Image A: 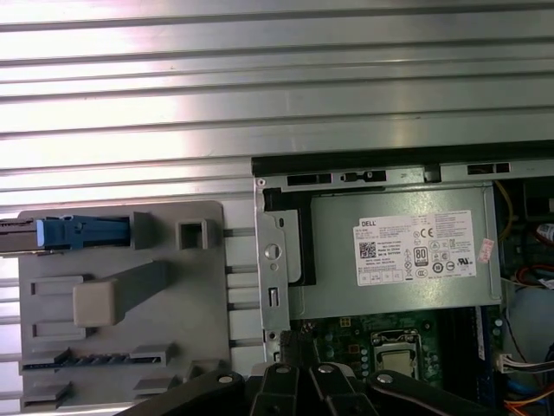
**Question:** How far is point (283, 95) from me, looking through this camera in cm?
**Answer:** 37.8 cm

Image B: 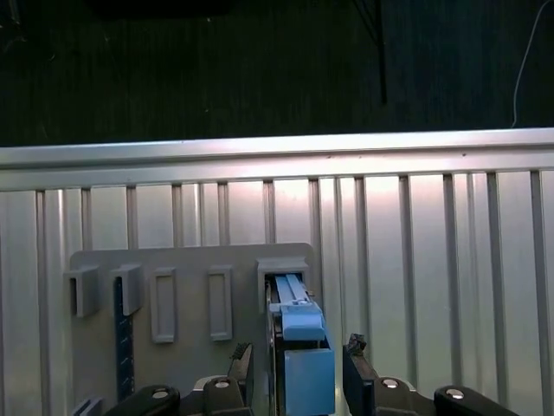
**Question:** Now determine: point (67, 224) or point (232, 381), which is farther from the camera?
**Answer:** point (67, 224)

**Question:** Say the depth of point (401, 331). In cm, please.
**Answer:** 29.7 cm

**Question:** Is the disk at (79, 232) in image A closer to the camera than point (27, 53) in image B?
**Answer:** yes

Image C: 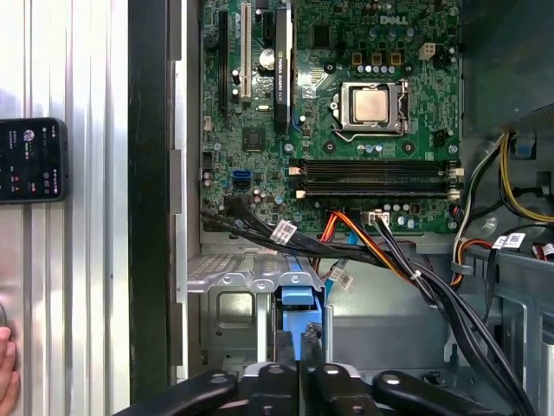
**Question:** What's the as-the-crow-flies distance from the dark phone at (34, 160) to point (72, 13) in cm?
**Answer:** 14.8 cm

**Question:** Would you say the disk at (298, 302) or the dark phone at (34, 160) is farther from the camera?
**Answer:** the dark phone

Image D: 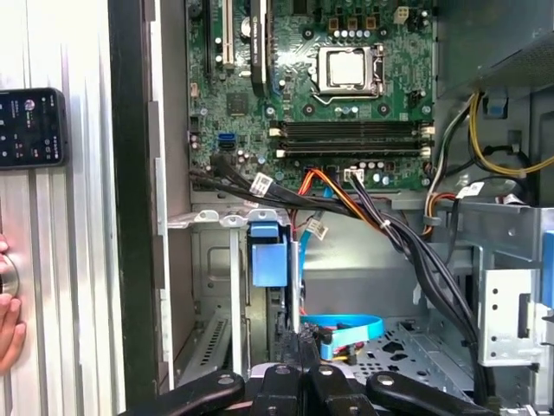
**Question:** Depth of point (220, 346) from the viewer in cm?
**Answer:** 29.3 cm

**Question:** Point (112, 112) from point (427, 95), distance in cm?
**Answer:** 29.4 cm

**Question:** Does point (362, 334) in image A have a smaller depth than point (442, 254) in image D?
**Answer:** no

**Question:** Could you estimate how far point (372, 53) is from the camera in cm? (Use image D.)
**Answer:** 33.6 cm

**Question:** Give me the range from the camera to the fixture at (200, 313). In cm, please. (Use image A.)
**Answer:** 36.4 cm

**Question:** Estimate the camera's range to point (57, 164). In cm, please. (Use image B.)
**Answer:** 29.4 cm

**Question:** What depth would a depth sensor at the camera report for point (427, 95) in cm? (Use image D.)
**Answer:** 34.2 cm

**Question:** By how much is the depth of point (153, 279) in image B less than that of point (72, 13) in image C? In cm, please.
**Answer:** 5.5 cm

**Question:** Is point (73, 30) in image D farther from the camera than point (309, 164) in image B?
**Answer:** yes

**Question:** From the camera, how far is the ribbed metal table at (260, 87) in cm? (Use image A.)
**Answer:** 37.8 cm

